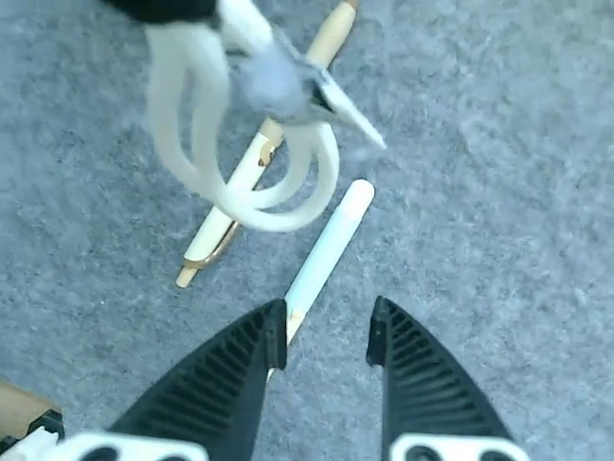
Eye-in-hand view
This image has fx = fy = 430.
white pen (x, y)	x=326, y=241
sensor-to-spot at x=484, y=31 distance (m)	0.179
